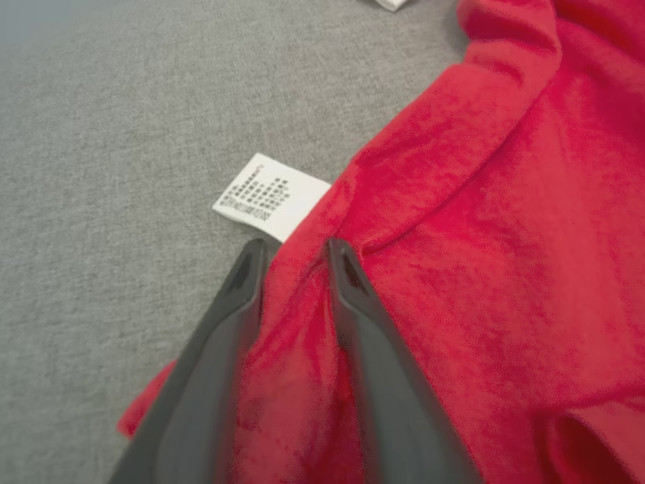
The range from the camera to the white care label near (271, 197) is 103 millimeters.
The depth of the point at (281, 42) exceeds that of the point at (170, 301) by 50 millimeters.
The distance between the camera and the point at (100, 290) comes out to 94 millimeters.
